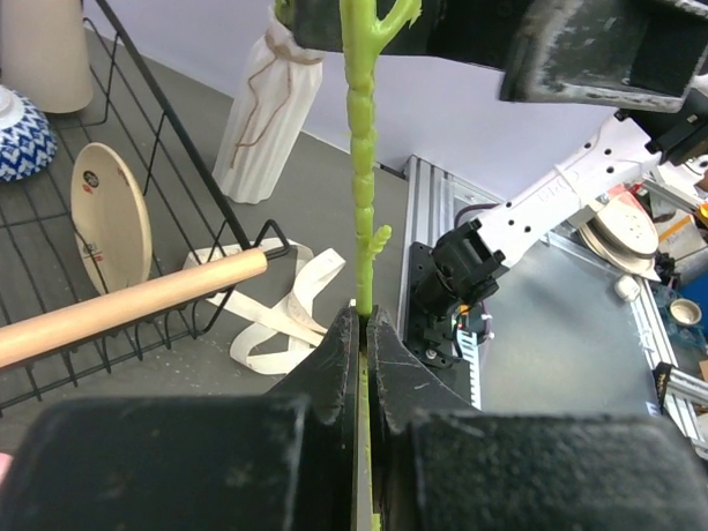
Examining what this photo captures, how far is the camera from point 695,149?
428mm

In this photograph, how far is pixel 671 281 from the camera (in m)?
2.578

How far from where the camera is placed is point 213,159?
0.614 metres

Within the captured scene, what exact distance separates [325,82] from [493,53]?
0.638m

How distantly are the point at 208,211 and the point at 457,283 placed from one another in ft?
1.045

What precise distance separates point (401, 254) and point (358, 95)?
0.586 m

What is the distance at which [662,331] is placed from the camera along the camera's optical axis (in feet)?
2.837

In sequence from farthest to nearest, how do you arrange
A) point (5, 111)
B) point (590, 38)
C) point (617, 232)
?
point (617, 232) → point (5, 111) → point (590, 38)

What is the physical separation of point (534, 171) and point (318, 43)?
82.3 centimetres

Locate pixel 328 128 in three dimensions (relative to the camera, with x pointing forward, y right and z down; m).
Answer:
(0.805, -0.045, -0.245)

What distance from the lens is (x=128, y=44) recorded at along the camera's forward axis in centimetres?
45.6

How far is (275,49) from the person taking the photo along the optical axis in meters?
0.438

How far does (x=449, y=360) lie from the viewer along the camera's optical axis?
1.935ft

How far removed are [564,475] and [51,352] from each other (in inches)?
11.38

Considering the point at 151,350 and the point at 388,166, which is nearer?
the point at 151,350

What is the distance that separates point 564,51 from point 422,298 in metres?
0.538

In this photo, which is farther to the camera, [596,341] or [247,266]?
[596,341]

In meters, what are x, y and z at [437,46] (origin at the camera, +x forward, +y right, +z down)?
(0.164, 0.031, -0.081)

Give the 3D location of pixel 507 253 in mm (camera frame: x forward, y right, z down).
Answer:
(514, 176, -14)

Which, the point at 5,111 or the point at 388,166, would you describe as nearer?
the point at 5,111

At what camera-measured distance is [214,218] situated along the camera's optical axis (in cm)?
56.2

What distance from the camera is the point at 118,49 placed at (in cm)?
63.8

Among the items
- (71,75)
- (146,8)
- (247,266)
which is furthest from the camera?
(146,8)
